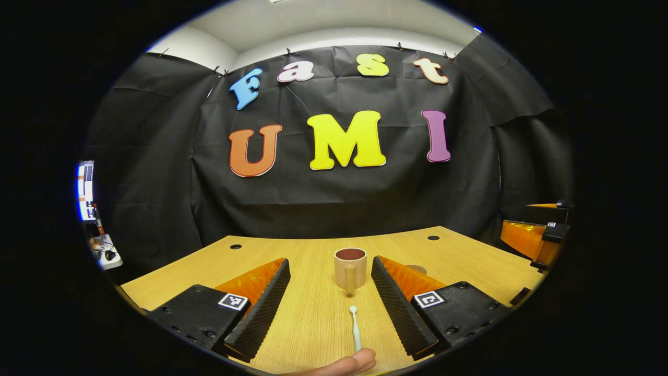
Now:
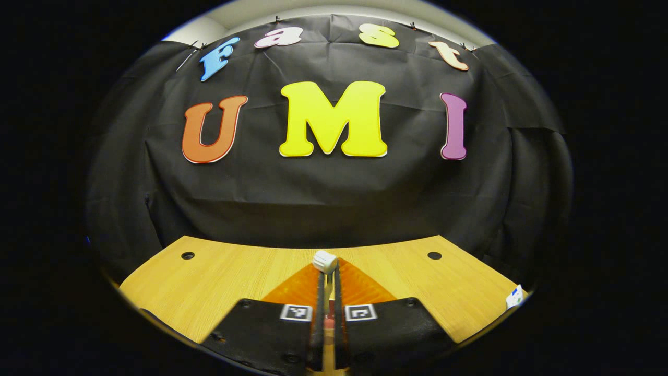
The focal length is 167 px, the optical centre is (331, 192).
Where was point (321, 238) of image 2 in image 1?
[343, 229]
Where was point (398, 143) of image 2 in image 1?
[394, 154]
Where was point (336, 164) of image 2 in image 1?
[351, 172]
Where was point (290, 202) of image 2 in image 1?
[320, 201]
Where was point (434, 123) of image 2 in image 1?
[419, 136]
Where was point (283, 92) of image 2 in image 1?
[308, 122]
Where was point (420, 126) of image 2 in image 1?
[409, 139]
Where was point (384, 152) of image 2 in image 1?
[384, 162]
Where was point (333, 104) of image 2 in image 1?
[345, 130]
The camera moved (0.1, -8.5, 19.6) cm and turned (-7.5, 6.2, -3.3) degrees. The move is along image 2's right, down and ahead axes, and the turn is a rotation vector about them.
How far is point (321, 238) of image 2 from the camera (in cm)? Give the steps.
In image 1: (343, 229)
Lens distortion: too large to triangulate
Depth ≈ 53.4 cm
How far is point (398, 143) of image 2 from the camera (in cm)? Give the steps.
In image 1: (394, 154)
Lens distortion: too large to triangulate
Depth ≈ 47.1 cm
